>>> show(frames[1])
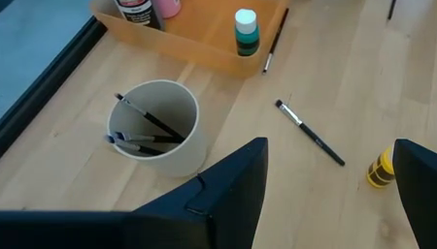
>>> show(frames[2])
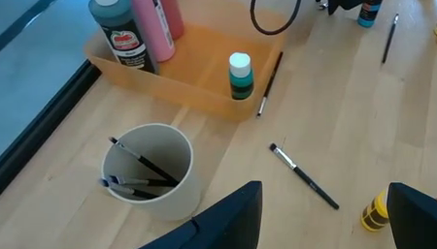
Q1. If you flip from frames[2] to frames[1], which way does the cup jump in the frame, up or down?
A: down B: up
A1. B

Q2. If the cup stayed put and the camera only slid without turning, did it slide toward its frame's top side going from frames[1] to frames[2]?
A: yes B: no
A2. A

